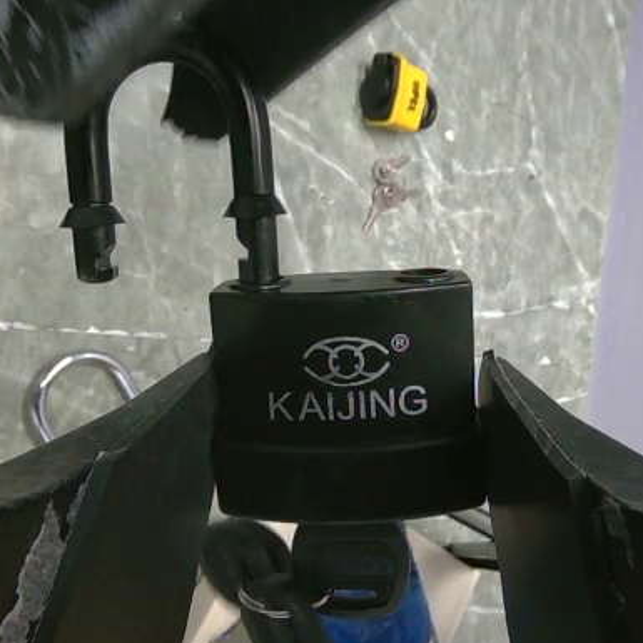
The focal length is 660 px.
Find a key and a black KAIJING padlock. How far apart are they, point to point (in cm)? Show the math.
Key: pixel (354, 563), depth ≈ 14.5 cm
Black KAIJING padlock: pixel (344, 371), depth ≈ 12.7 cm
Difference across the image ≈ 4.5 cm
Depth difference = 14.5 - 12.7 = 1.8 cm
Total distance = sqrt(difference across the image^2 + depth difference^2) = sqrt(4.5^2 + 1.8^2) = 4.8 cm
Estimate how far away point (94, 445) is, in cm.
9.1
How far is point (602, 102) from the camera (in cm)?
69.2
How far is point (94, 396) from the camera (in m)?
0.355
